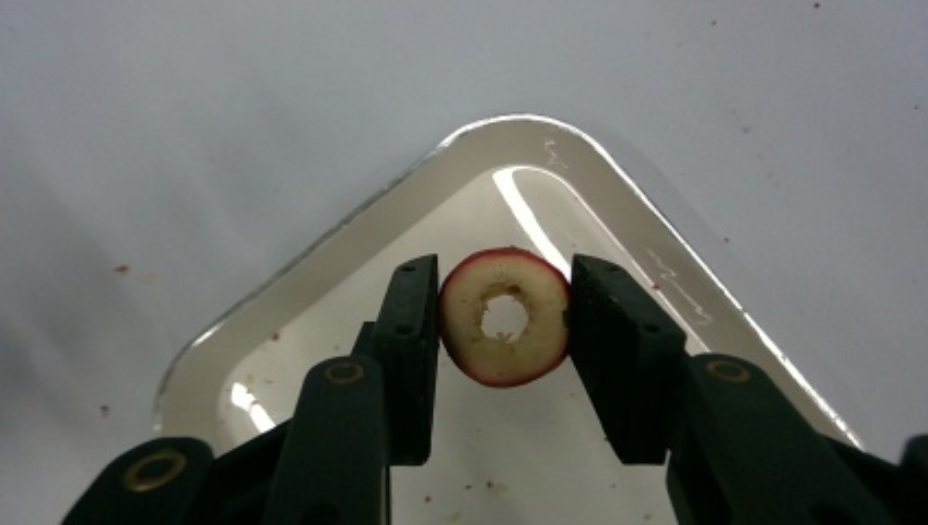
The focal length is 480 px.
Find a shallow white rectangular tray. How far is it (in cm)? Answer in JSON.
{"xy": [519, 184], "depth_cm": 14.2}
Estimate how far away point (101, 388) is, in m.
0.158
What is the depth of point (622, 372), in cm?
7.3
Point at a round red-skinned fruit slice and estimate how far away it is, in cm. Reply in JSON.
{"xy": [504, 359], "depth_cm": 8.0}
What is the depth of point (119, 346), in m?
0.159
